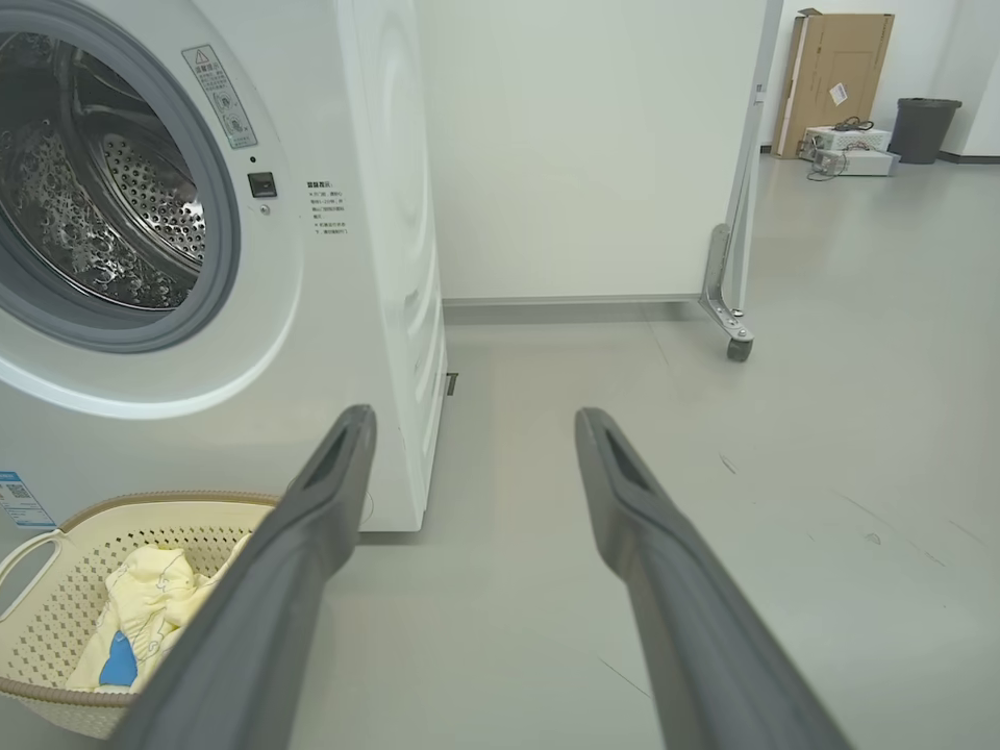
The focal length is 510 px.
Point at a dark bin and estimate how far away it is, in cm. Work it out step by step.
Position in the image: (924, 124)
Edges: (894, 125), (945, 135)
Size in pixels = sqrt((945 - 894)^2 + (135 - 125)^2) = 52 px
Physical size: about 23.3 cm
Depth = focal length * physical size / size in pixels = 510 * 23.3 / 52 = 228.5 cm
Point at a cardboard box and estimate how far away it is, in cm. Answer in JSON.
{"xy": [830, 74], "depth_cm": 244.1}
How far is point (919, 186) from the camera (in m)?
2.112
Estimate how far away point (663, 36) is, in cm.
87.5
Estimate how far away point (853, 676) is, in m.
0.518
